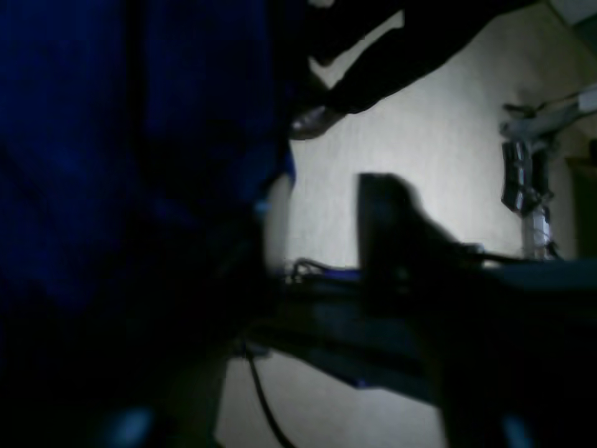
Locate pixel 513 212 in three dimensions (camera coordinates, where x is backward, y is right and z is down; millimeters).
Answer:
(-1947, 1323, -71)

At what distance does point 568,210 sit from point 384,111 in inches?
77.65

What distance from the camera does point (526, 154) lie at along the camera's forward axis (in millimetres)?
2096

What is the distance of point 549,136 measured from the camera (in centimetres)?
217.0

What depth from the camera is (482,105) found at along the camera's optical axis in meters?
1.926

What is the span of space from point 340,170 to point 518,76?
1.851 meters

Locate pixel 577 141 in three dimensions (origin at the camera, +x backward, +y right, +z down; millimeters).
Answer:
(-2742, 2464, -731)

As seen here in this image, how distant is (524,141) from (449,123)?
0.809 m

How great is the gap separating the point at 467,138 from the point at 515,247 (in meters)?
0.716

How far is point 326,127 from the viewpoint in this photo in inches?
51.58

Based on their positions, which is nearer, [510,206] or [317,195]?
[317,195]

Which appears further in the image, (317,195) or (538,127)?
(538,127)

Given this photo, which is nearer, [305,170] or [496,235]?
[305,170]

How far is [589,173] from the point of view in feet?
8.906

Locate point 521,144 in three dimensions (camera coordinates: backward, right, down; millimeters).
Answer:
(-2113, 1487, -534)

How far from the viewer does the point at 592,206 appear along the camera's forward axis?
8.714 feet

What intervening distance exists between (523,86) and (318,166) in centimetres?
196.1

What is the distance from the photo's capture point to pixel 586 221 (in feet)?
8.354

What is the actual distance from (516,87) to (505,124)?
394mm

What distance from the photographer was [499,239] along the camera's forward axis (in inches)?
71.52

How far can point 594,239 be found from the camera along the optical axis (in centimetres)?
256.6
